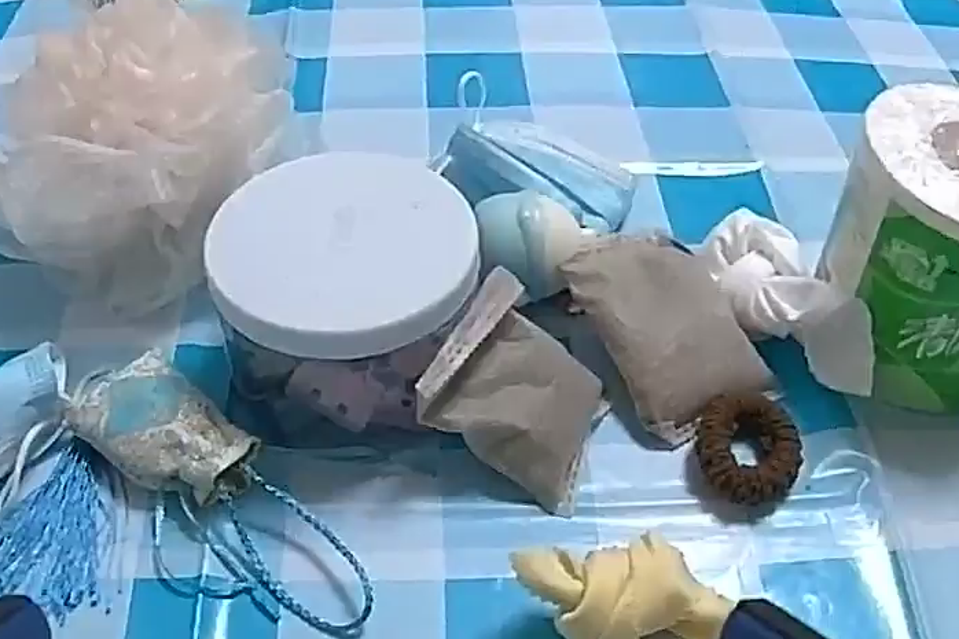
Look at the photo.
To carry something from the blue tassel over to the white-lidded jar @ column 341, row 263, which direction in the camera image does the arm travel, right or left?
right

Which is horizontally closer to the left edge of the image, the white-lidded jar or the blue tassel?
the blue tassel

